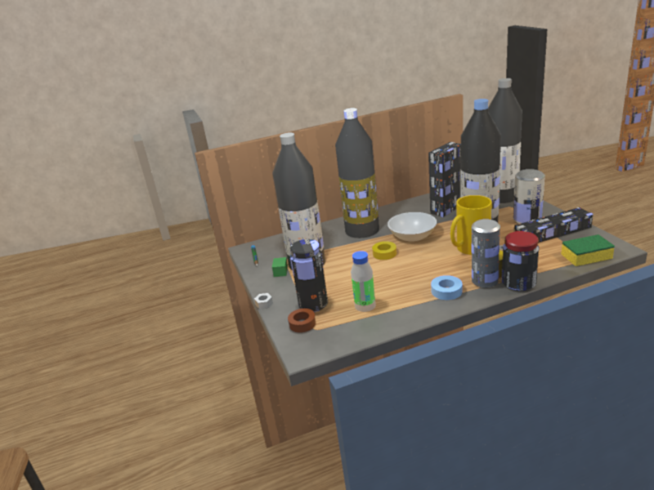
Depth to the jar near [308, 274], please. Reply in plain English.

I'd say 4 ft.

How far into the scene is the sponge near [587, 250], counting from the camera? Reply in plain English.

Somewhere near 4 ft.

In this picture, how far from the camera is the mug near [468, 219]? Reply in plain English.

Estimated at 4 ft.

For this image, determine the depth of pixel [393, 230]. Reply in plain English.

Close to 4 ft.

